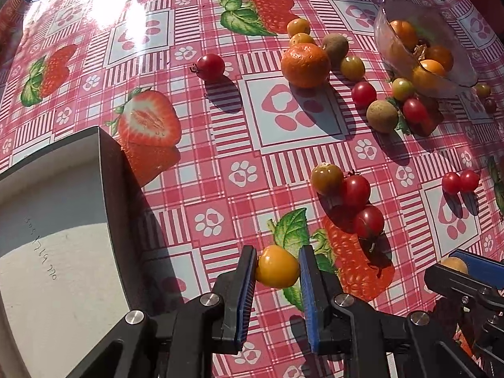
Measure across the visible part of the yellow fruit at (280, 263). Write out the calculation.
Physical size ≈ 1.9 cm
Edge pixels: (268, 286), (287, 251)
Apparent size = √((287 − 268)² + (286 − 251)²) = 40 px
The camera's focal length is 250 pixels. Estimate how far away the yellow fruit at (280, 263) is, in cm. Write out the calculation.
Depth = focal length × physical size ÷ apparent size = 250 × 1.9 ÷ 40 = 11.9 cm
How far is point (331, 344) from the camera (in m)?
0.062
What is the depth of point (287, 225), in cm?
16.7
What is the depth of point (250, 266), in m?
0.099
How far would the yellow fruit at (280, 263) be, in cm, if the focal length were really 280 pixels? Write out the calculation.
Depth = focal length × physical size ÷ apparent size = 280 × 1.9 ÷ 40 = 13.3 cm
